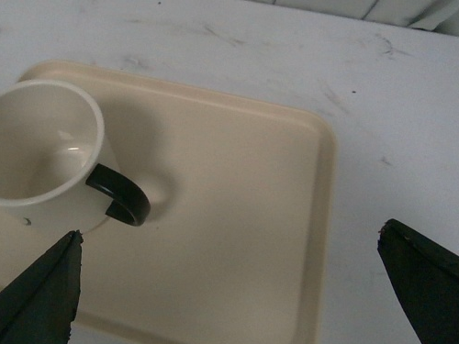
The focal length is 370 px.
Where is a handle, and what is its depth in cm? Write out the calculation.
Pixel: (128, 206)
Edge pixels: (88, 177), (146, 215)
Size in pixels = √((146 − 88)² + (215 − 177)²) = 69 px
Real size ≈ 4.7 cm
Depth = focal length × real size ÷ size in pixels = 370 × 4.7 ÷ 69 = 25.2 cm
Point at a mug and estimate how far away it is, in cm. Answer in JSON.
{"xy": [35, 158], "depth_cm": 31.1}
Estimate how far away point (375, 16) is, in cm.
39.8
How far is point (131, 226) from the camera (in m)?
0.267
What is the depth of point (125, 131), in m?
0.335
